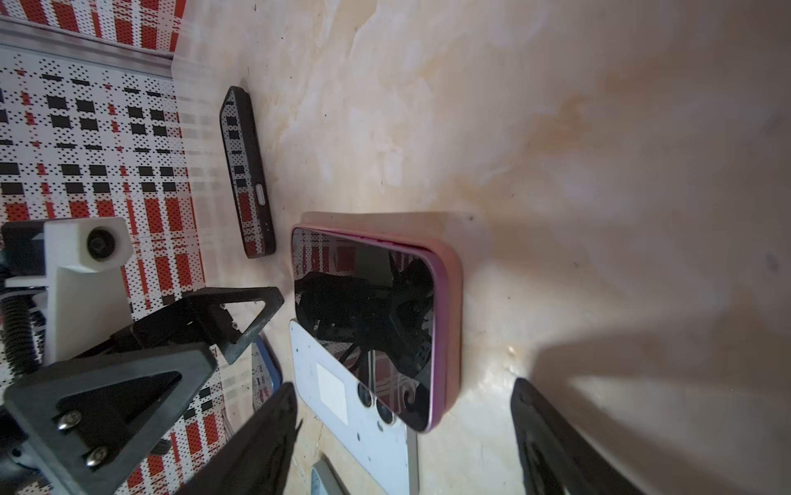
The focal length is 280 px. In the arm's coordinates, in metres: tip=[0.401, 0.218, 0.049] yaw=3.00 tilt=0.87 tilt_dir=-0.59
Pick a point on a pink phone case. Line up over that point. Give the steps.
Pink phone case: at (446, 322)
Spot straight below the gripper: (435, 374)
Error right in the picture: about 0.002 m
Error up in the picture: about 0.020 m
Picture right, in the arm's axes = (cos(yaw), sin(yaw)) = (cos(3.00), sin(3.00)) = (-0.990, 0.141)
Picture up, in the arm's axes = (-sin(yaw), cos(yaw)) = (-0.141, -0.990)
Move = error right * picture right + error up * picture up = 0.002 * (-0.990, 0.141) + 0.020 * (-0.141, -0.990) = (-0.005, -0.020) m
New position = tip + move = (0.401, 0.218) + (-0.005, -0.020) = (0.396, 0.198) m
Length of the move = sqrt((-0.005)^2 + (-0.020)^2) = 0.021 m
Lined up to begin with (within 0.02 m)? 0.021 >= 0.02, so no
